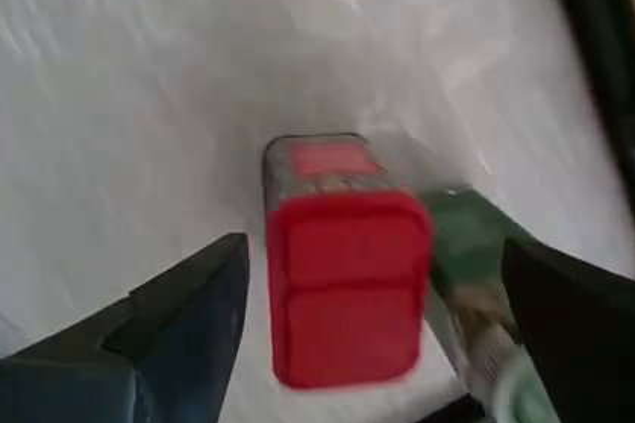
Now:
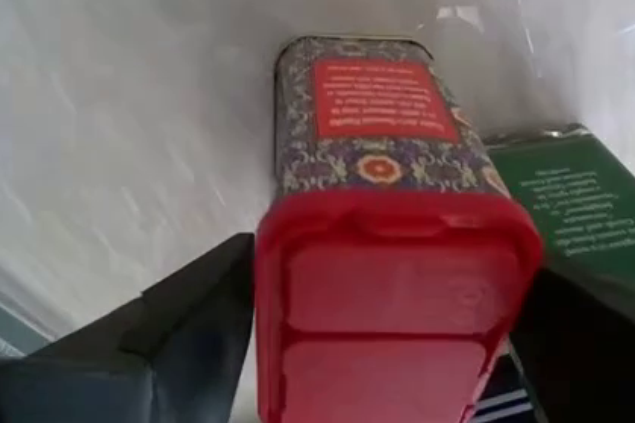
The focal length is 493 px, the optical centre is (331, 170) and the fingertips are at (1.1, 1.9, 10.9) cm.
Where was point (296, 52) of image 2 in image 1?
[279, 144]
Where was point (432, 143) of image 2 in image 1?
[364, 175]
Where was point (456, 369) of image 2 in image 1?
[396, 307]
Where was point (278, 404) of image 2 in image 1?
[286, 352]
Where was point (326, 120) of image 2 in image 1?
[302, 169]
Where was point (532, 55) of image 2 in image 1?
[429, 142]
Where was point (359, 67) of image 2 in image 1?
[321, 146]
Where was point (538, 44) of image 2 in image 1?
[432, 135]
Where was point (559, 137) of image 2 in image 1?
[454, 194]
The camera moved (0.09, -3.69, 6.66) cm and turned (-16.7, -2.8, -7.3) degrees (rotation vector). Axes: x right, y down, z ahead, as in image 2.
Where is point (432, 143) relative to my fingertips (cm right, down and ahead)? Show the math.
Same point in image 1: (364, 175)
Lens distortion: small
With the camera's turn undone = (364, 175) rotated by (16.7, 2.8, 7.3) degrees = (399, 34)
Disparity in y = 34 − 143 = -109 px
Pixels from centre = 34 − 170 = -136 px
Depth = (focal length × move down − pixels from centre × move ahead) / disparity = (493 × (-3.69) − (-136) × 6.66) / (-109) = (-1819.17 − (-905.76)) / (-109) = -913.41 / (-109) = 8.4 cm
Right of the camera = (x − centre x) × depth / focal length = (432 − 331) × 8.4 / 493 = 1.7 cm
Down from the camera = (y − centre y) × depth / focal length = (143 − 170) × 8.4 / 493 = -0.5 cm
From the fingertips = (right, down, depth) − fingertips = (1.7, -0.5, 8.4) − (1.1, 1.9, 10.9) = (0.6, -2.4, -2.5) cm
Between the fingers? no
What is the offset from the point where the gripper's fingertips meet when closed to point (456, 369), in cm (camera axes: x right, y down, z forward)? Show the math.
Same point in image 1: (396, 307)
Lens distortion: small
With the camera's turn undone = (396, 307) rotated by (16.7, 2.8, 7.3) degrees = (409, 169)
Disparity in y = 169 − 369 = -200 px
Pixels from centre = 169 − 170 = -1 px
Depth = (focal length × move down − pixels from centre × move ahead) / disparity = (493 × (-3.69) − (-1) × 6.66) / (-200) = (-1819.17 − (-6.66)) / (-200) = -1812.51 / (-200) = 9.1 cm
Right of the camera = (x − centre x) × depth / focal length = (456 − 331) × 9.1 / 493 = 2.3 cm
Down from the camera = (y − centre y) × depth / focal length = (369 − 170) × 9.1 / 493 = 3.7 cm
From the fingertips = (right, down, depth) − fingertips = (2.3, 3.7, 9.1) − (1.1, 1.9, 10.9) = (1.2, 1.8, -1.8) cm
Between the fingers? maybe
